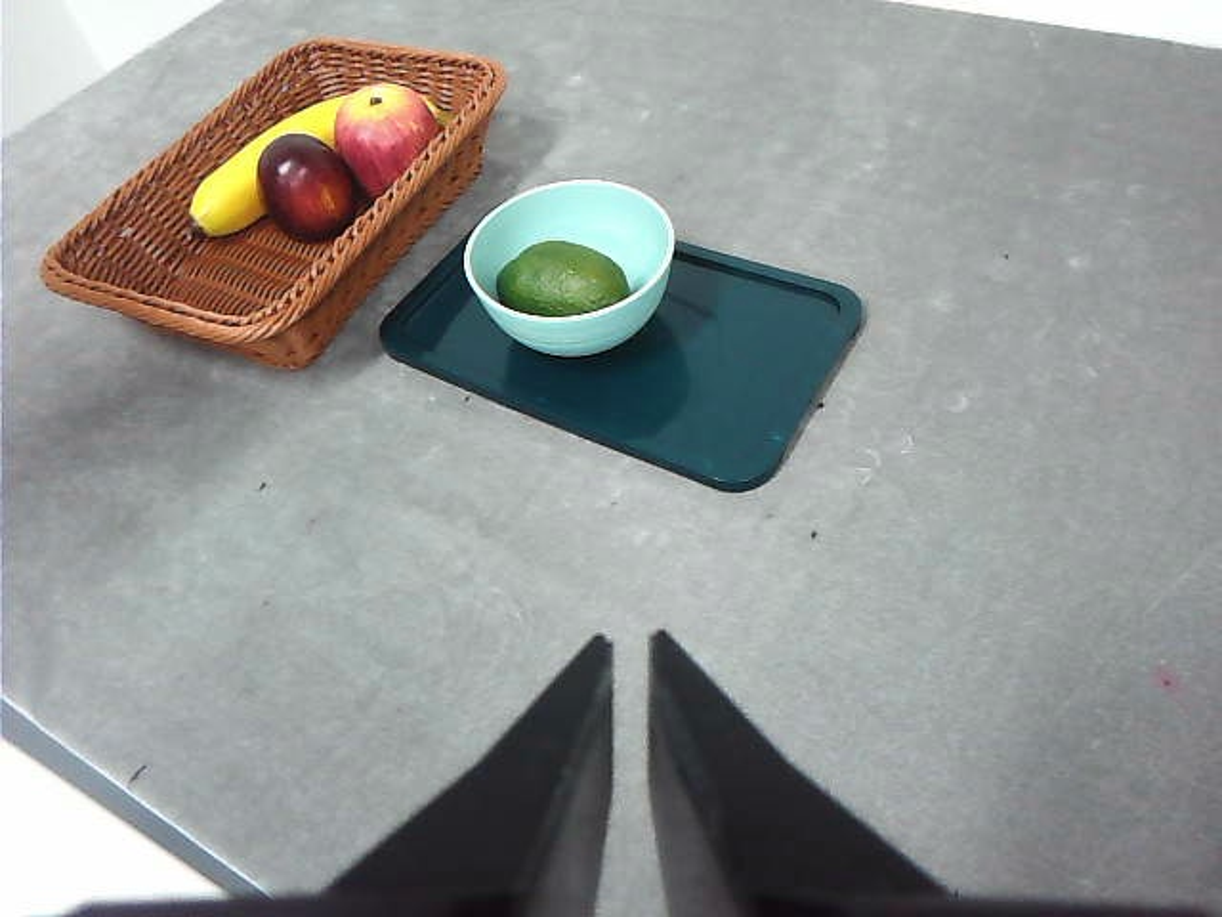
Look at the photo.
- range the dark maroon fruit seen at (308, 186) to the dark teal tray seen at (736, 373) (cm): 30.4
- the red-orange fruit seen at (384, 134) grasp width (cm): 6.7
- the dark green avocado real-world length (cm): 7.5
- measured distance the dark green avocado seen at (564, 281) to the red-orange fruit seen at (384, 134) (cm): 18.3
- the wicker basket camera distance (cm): 58.9
